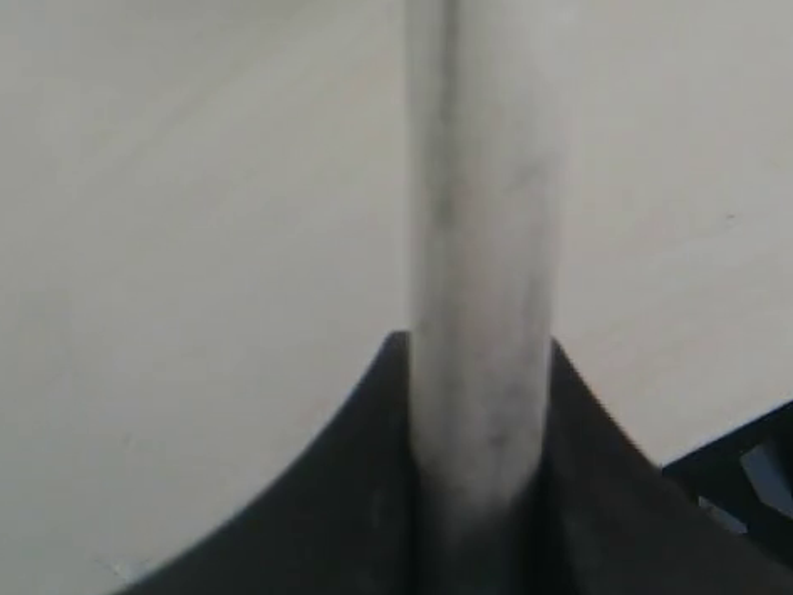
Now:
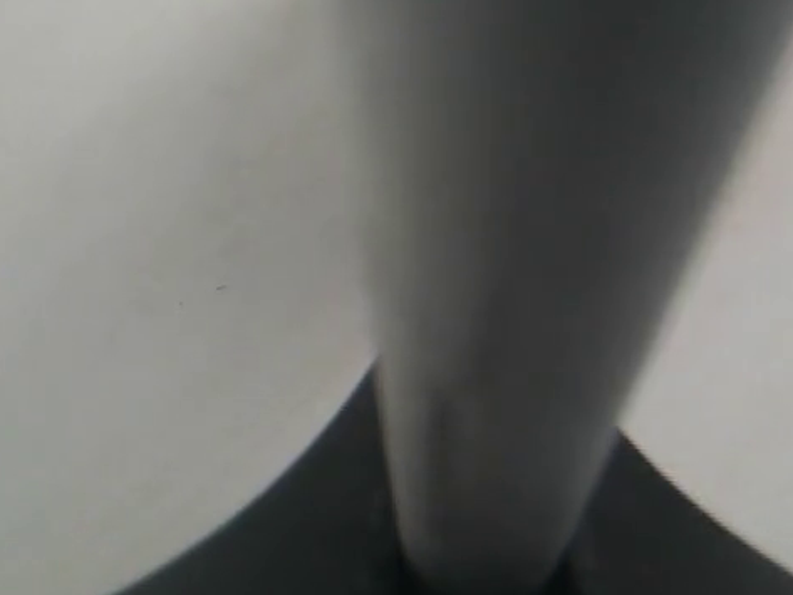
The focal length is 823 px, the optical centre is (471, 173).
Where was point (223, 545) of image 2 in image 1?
on the gripper
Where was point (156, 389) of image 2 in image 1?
[64, 19]
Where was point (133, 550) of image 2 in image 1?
[72, 206]
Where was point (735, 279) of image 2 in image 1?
out of view
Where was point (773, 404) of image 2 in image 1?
out of view
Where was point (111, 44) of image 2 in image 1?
out of view
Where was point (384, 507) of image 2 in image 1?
on the gripper
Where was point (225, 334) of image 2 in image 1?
out of view
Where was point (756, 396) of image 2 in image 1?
out of view
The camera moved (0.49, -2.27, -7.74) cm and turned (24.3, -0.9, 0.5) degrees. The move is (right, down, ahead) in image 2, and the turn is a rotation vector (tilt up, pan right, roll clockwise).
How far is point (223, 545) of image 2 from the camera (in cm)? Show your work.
Match in image 1: it moves with the camera, so can't triangulate
Estimated depth ≈ 6.6 cm
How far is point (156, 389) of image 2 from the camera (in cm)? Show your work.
Match in image 1: (64, 19)
Lens distortion: small
Corrected for the turn = (64, 19) rotated by (-24.3, 0.9, -0.5) degrees = (75, 377)
Disparity in x = 75 - 156 = -81 px
Pixels from centre = 75 - 471 = -396 px
Depth = (focal length × move right - pixels from centre × move ahead) / disparity = (823 × 0.49 - (-396) × (-7.74)) / (-81) = (403.27 - 3065.04) / (-81) = -2661.77 / (-81) = 32.9 cm
